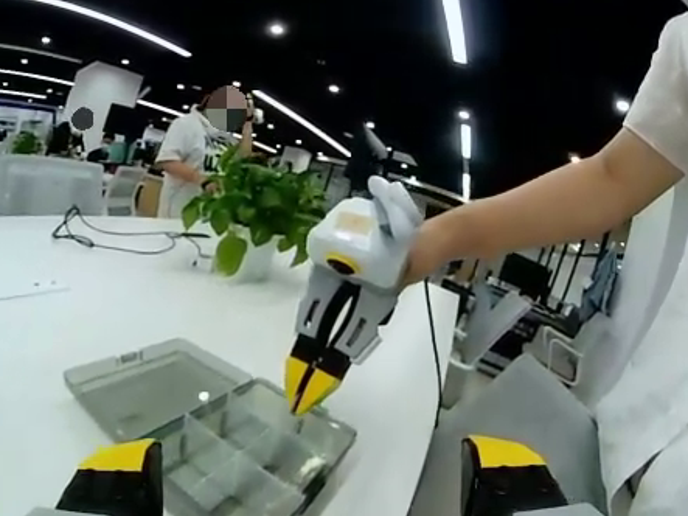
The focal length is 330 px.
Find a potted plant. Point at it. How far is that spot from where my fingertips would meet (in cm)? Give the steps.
Where the fingertips would meet: pixel (317, 453), depth ≈ 11.6 cm
Potted plant: pixel (264, 209), depth ≈ 68.0 cm
Ahead = object depth − fingertip depth = 68.0 − 11.6 = 56.4 cm
Right of the fingertips ≈ -9.8 cm
Down from the fingertips ≈ -25.3 cm
Straight-line distance = √(ahead² + right² + down²) = √(56.4² + (-9.8)² + (-25.3)²) = 62.6 cm
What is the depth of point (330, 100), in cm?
434.6
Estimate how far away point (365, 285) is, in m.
0.268
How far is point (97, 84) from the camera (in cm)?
360.5
